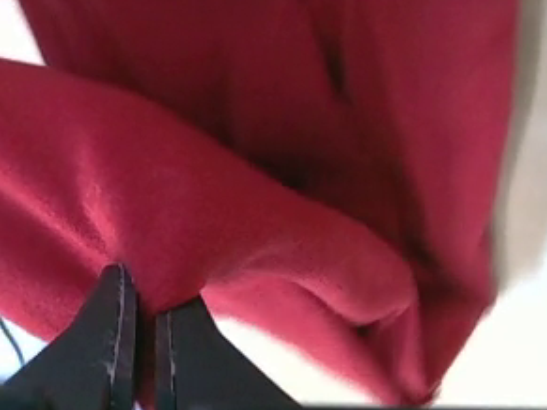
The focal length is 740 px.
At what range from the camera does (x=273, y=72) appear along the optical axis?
0.22 meters

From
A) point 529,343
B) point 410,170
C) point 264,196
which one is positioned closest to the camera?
point 264,196

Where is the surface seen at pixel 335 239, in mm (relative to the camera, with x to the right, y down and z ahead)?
(15, 9, 188)

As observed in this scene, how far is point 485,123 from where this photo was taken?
0.644ft

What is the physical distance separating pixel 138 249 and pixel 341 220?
2.96 inches

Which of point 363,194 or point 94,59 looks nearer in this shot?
point 363,194

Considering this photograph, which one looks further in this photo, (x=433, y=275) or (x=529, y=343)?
(x=529, y=343)

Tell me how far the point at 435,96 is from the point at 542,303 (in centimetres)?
9.0

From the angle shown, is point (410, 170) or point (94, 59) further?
point (94, 59)

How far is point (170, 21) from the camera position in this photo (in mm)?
241

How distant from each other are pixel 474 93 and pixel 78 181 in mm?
100

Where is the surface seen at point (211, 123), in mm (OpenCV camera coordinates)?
(-21, -28, 250)

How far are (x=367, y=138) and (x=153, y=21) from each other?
8.5cm

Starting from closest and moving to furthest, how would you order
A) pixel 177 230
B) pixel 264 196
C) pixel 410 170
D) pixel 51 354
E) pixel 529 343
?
pixel 51 354 → pixel 177 230 → pixel 264 196 → pixel 410 170 → pixel 529 343

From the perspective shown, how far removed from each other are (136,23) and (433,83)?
111 millimetres

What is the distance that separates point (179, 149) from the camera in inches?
6.42

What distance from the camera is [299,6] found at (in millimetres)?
207

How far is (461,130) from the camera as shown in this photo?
198 mm

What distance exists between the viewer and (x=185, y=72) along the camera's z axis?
0.808 feet

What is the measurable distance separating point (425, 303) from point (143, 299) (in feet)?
0.47

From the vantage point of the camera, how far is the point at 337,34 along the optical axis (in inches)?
8.03

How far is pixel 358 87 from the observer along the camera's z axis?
0.678 ft

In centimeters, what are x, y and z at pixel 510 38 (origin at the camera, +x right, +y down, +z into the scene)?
(5.5, -3.9, 18.1)
